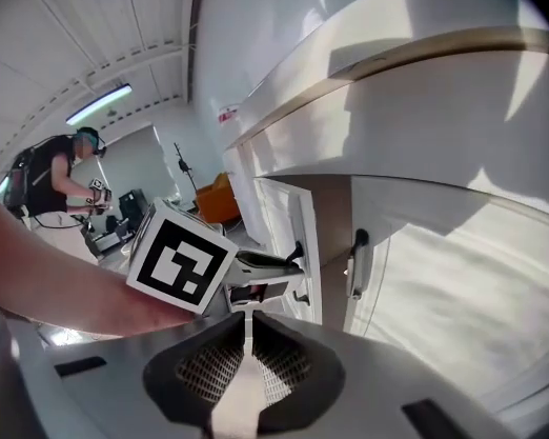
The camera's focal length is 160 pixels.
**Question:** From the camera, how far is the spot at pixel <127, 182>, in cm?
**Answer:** 295.9

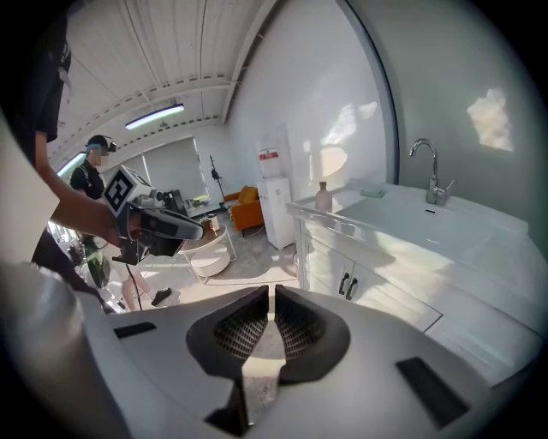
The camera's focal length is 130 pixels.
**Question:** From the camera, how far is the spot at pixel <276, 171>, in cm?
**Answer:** 137.5

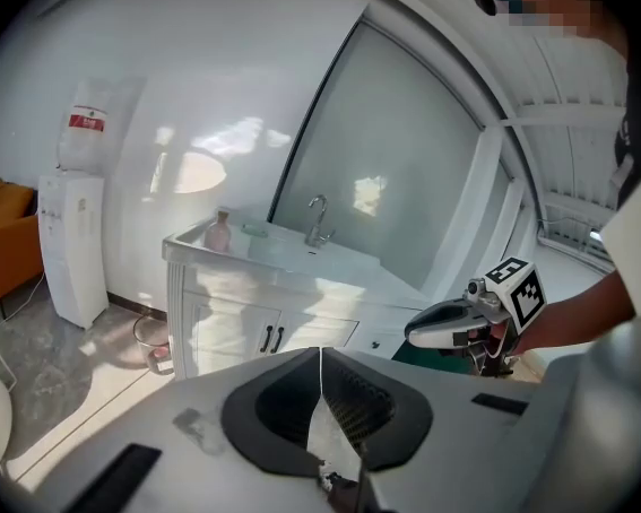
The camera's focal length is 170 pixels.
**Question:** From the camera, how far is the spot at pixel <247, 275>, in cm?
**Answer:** 39.8

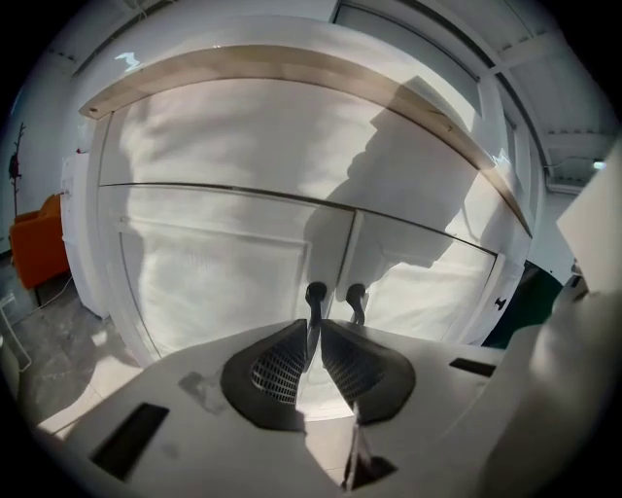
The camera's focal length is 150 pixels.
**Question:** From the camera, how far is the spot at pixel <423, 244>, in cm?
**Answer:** 12.4

